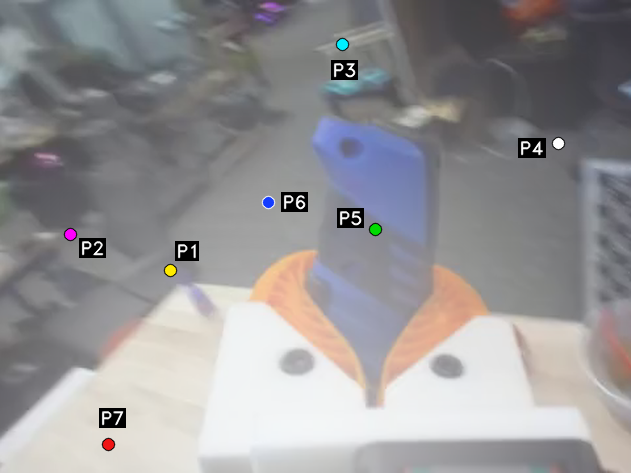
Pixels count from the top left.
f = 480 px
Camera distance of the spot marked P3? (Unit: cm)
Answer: 391 cm
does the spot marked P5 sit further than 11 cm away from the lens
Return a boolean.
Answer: true
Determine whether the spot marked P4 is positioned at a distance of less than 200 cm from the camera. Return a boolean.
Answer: false
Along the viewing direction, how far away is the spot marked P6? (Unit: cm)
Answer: 373 cm
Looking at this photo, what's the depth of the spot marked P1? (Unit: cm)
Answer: 186 cm
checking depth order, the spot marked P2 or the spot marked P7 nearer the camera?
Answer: the spot marked P7
